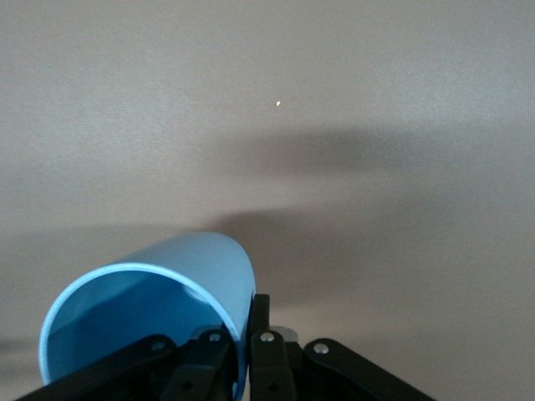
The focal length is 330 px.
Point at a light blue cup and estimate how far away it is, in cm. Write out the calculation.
Pixel: (188, 283)
Opposite edges: (54, 302), (248, 317)
Span in the image = √((248 - 54)² + (317 - 302)²) = 195 px
True span ≈ 7.5 cm
Distance = focal length × true span / span in the image = 330 × 7.5 / 195 = 12.7 cm
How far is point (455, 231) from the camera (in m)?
0.249
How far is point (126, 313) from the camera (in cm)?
16.9
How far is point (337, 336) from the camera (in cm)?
25.9
